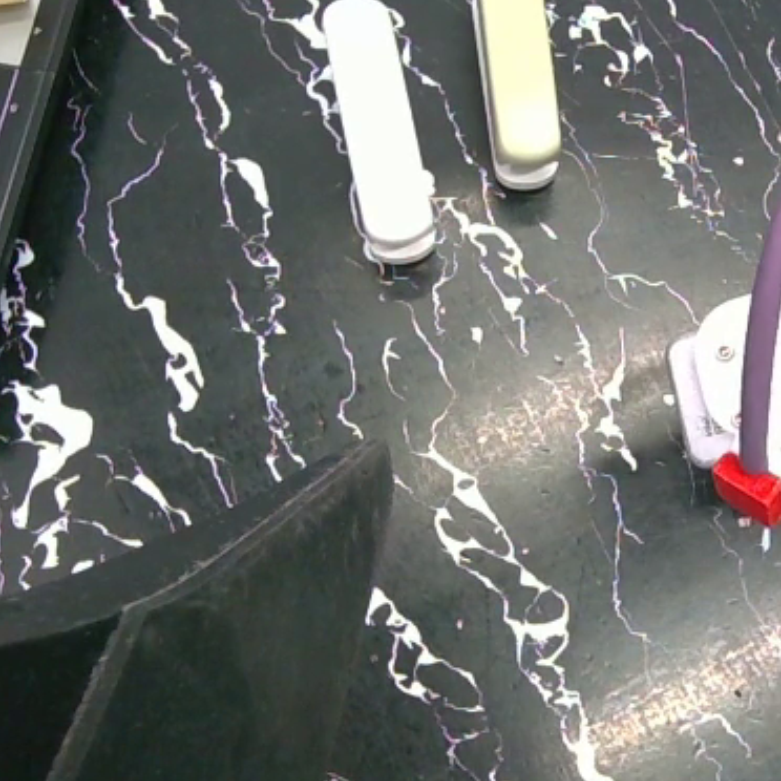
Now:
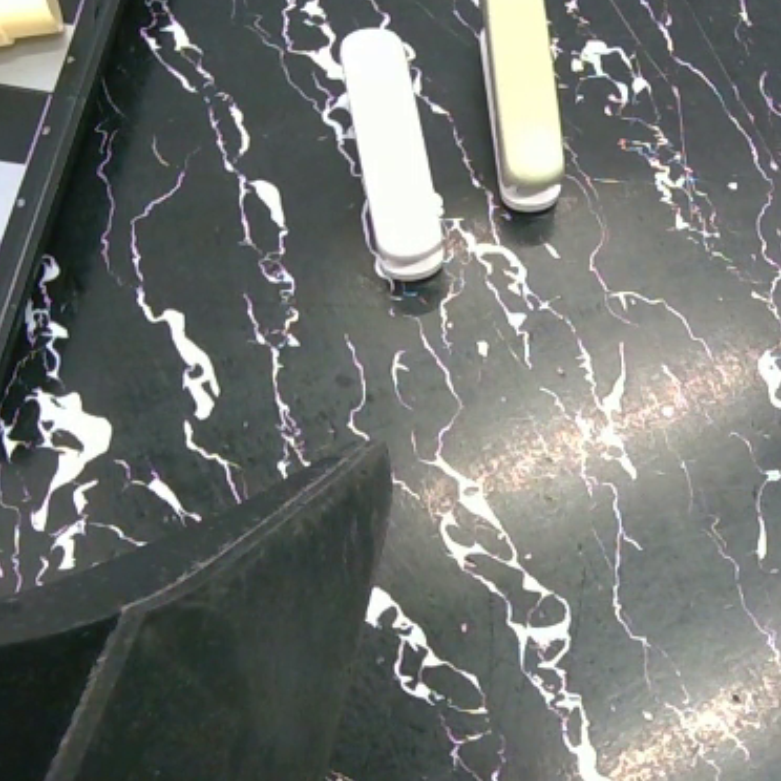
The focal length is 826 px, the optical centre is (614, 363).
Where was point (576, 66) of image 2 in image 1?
[574, 33]
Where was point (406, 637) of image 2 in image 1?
[400, 634]
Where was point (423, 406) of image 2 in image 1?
[415, 396]
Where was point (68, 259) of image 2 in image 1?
[42, 244]
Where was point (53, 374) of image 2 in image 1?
[30, 366]
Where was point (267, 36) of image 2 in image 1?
[247, 3]
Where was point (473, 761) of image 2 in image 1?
[470, 759]
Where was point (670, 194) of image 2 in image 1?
[673, 170]
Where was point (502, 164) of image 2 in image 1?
[496, 140]
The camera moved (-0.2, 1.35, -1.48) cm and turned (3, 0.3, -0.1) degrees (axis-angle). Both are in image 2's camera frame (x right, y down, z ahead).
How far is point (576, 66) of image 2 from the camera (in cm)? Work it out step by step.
Same point in image 1: (574, 33)
Lens distortion: small
With the camera's turn undone = (574, 33) rotated by (-3, -0.3, 0.1) degrees = (571, 82)
Disparity in y = 82 - 66 = 16 px
Pixels from centre = 82 - 363 = -281 px
Depth = (focal length * move down - pixels from centre * move ahead) / disparity = (826 * 1.35 - (-281) * (-1.48)) / 16 = (1115.1 - 415.88) / 16 = 699.22 / 16 = 43.7 cm
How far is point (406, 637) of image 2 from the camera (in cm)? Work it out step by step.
Same point in image 1: (400, 634)
Lens distortion: small
With the camera's turn undone = (400, 634) rotated by (-3, -0.3, 0.1) degrees = (391, 683)
Disparity in y = 683 - 637 = 46 px
Pixels from centre = 683 - 363 = 320 px
Depth = (focal length * move down - pixels from centre * move ahead) / disparity = (826 * 1.35 - 320 * (-1.48)) / 46 = (1115.1 - (-473.6)) / 46 = 1588.7 / 46 = 34.5 cm
